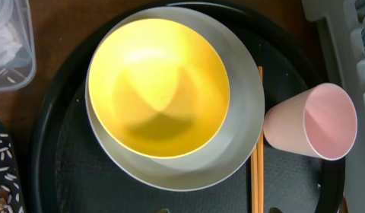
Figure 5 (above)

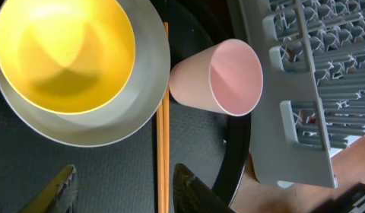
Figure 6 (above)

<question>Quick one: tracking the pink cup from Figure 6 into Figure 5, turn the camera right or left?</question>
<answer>right</answer>
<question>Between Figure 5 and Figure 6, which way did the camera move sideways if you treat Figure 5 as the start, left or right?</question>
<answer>right</answer>
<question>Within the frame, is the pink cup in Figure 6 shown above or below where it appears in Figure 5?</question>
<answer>above</answer>
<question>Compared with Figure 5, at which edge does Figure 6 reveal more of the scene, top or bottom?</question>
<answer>bottom</answer>
